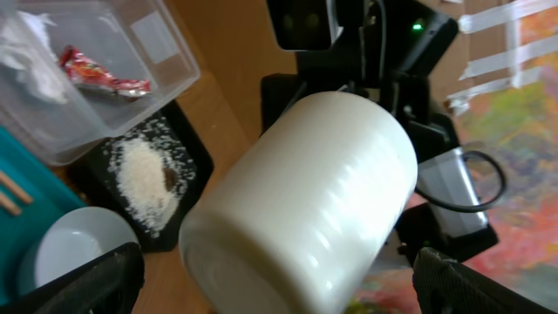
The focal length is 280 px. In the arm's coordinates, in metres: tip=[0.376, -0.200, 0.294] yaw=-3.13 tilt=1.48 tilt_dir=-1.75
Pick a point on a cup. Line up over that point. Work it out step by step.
Cup: at (300, 192)
Where the gripper would land: left of the image
Error right in the image ≈ -0.010 m, ignoring height (the point only appears right of the landing spot because of the viewpoint)
Error up in the image ≈ 0.016 m
Image right, in the arm's axes = (cos(yaw), sin(yaw)) = (cos(-3.13), sin(-3.13)) = (-1.000, -0.012)
Image up, in the arm's axes = (-sin(yaw), cos(yaw)) = (0.012, -1.000)
Move = error right × image right + error up × image up = -0.010 × (-1.000, -0.012) + 0.016 × (0.012, -1.000) = (0.010, -0.016) m
Goal = tip + move = (0.376, -0.200) + (0.010, -0.016) = (0.386, -0.216) m
Length of the move = √(0.010² + (-0.016)²) = 0.019 m
Already lined up (within 0.02 m)? 0.019 < 0.02, so yes
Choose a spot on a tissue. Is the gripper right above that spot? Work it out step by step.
Tissue: at (25, 44)
Where the gripper would land: left of the image
Error right in the image ≈ -0.111 m, ignoring height (the point only appears right of the landing spot because of the viewpoint)
Error up in the image ≈ 0.256 m
Image right, in the arm's axes = (cos(yaw), sin(yaw)) = (cos(-3.13), sin(-3.13)) = (-1.000, -0.012)
Image up, in the arm's axes = (-sin(yaw), cos(yaw)) = (0.012, -1.000)
Move = error right × image right + error up × image up = -0.111 × (-1.000, -0.012) + 0.256 × (0.012, -1.000) = (0.114, -0.255) m
Goal = tip + move = (0.376, -0.200) + (0.114, -0.255) = (0.490, -0.455) m
Length of the move = √(0.114² + (-0.255)²) = 0.279 m
Lined up (within 0.02 m)? 0.279 ≥ 0.02, so no
